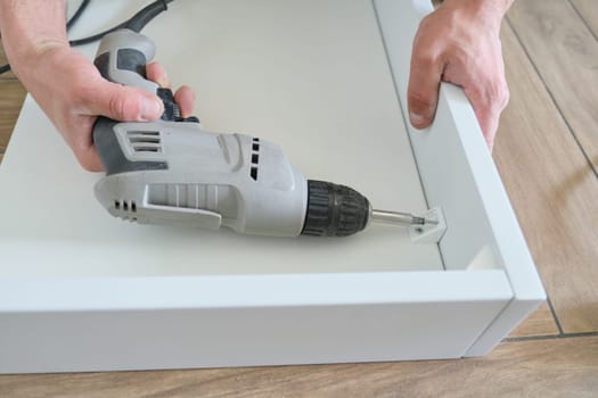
[request] How broad is the electric drill at (210, 170)?
[reply] about 7.9 centimetres
[request] Guess how far the drill bit at (399, 218) is from the lens.
[reply] about 72.3 centimetres
[request] Looking at this picture, how long is the electric drill at (210, 170)?
[reply] about 27.3 centimetres
